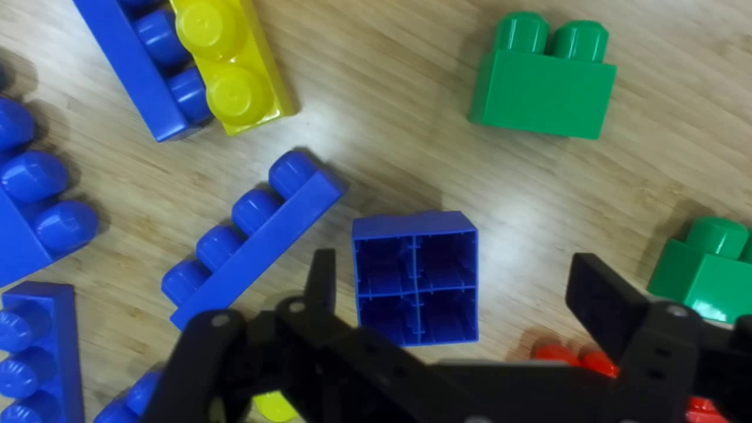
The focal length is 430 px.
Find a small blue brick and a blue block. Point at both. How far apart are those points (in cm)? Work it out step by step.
Small blue brick: pixel (40, 369), depth ≈ 26.7 cm
Blue block: pixel (413, 250), depth ≈ 22.2 cm
Offset across the image ≈ 23.9 cm
Depth offset = 26.7 − 22.2 = 4.5 cm
Total distance = √(offset across the image² + depth offset²) = √(23.9² + 4.5²) = 24.3 cm
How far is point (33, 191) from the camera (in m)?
0.245
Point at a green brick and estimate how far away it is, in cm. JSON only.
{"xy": [541, 89], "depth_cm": 22.2}
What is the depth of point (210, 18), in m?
0.193
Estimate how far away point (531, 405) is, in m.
0.084
